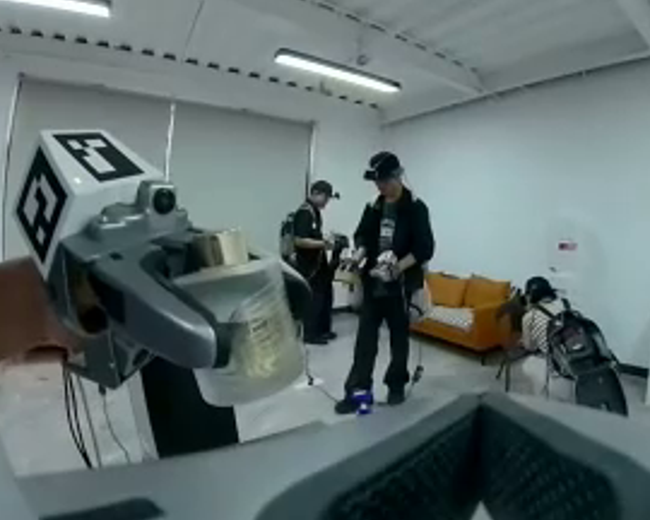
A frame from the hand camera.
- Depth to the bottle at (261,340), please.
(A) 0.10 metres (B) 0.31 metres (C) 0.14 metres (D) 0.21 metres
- D
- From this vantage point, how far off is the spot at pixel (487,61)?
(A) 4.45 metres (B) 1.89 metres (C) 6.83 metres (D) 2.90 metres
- D
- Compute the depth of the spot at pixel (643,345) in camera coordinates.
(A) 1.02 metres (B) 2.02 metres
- B
